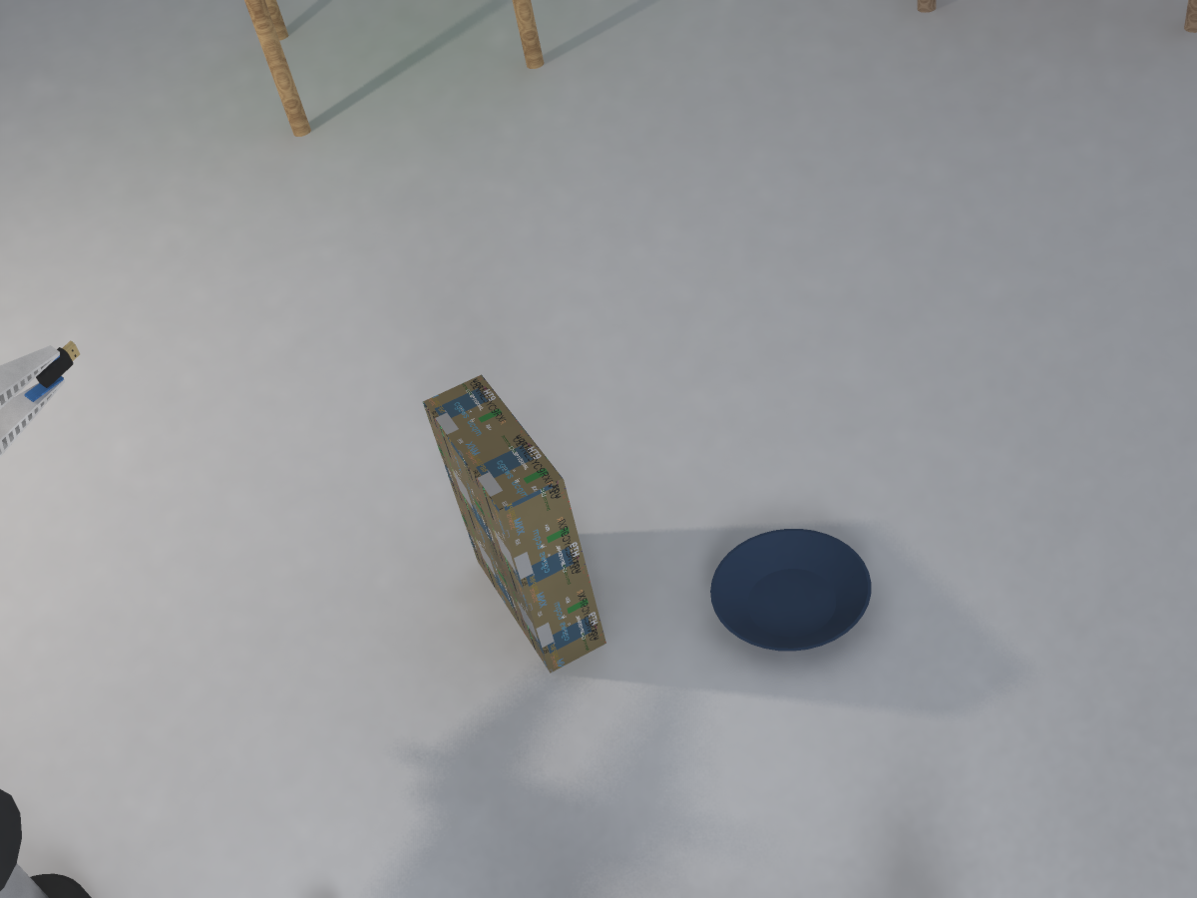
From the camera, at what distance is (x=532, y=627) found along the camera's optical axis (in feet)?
3.722

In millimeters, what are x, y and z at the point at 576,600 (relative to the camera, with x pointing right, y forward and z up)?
(-19, 1121, -131)

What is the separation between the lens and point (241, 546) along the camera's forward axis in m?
1.350

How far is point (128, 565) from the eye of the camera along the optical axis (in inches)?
53.46

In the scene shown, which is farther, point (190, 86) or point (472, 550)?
point (190, 86)

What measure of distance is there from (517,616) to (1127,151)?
3.238 ft

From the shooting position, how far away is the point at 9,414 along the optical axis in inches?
41.16

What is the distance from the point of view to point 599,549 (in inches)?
49.66

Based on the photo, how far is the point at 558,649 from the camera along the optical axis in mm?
1146

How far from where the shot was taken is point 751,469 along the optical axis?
1.306 meters

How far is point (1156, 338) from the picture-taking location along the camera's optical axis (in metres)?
1.346

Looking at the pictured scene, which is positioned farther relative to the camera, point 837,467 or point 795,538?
point 837,467

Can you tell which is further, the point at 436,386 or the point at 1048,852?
the point at 436,386

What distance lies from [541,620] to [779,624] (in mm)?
215

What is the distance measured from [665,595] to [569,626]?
0.114 m

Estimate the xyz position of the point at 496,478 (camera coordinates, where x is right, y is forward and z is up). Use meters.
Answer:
(-0.083, 1.045, -0.024)

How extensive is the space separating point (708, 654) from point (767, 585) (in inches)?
3.56
